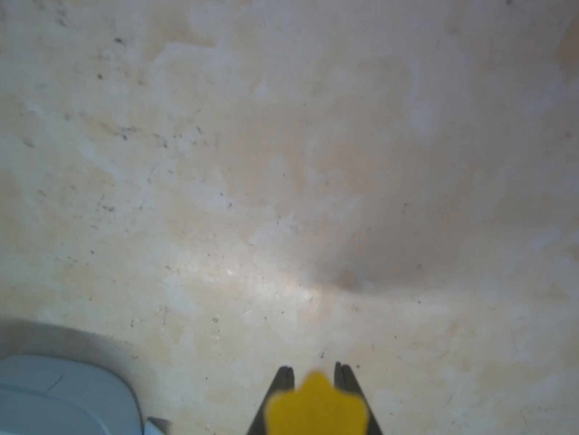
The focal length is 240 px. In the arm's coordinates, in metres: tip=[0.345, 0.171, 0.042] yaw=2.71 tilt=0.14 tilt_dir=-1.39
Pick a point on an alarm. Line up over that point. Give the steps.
Alarm: pixel (47, 394)
Spot straight below the gripper: (321, 313)
Gap right in the picture ~ -0.145 m
Gap up in the picture ~ -0.041 m
Picture right, in the arm's axes = (cos(yaw), sin(yaw)) = (cos(2.71), sin(2.71)) = (-0.908, 0.418)
Picture up, in the arm's axes = (-sin(yaw), cos(yaw)) = (-0.418, -0.908)
Move = gap right * picture right + gap up * picture up = -0.145 * (-0.908, 0.418) + (-0.041) * (-0.418, -0.908) = (0.149, -0.023) m
Goal = tip + move = (0.345, 0.171) + (0.149, -0.023) = (0.494, 0.148) m
Length of the move = sqrt(0.149**2 + (-0.023)**2) = 0.151 m
Lined up already (within 0.02 m)? 0.151 >= 0.02, so no
